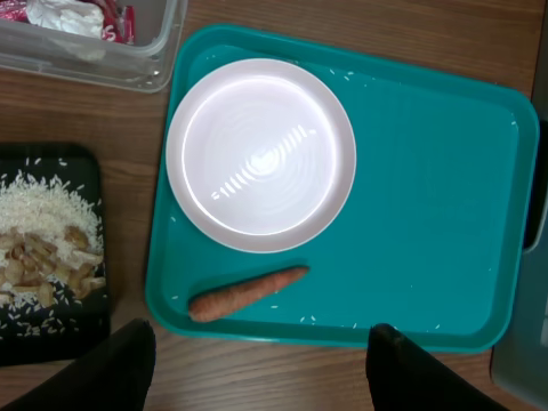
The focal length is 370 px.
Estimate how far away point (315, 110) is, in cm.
37.6
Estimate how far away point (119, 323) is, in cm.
36.1
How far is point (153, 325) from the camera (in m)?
0.368
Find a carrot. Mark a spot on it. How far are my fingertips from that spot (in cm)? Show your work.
Where the fingertips would meet: pixel (258, 337), depth ≈ 9.5 cm
Carrot: pixel (219, 303), depth ≈ 35.8 cm
Forward = object depth - fingertip depth = 35.8 - 9.5 = 26.3 cm
Right of the fingertips ≈ -4.1 cm
Down from the fingertips ≈ 6.0 cm
Total distance = √(forward² + right² + down²) = √(26.3² + (-4.1)² + 6.0²) = 27.3 cm
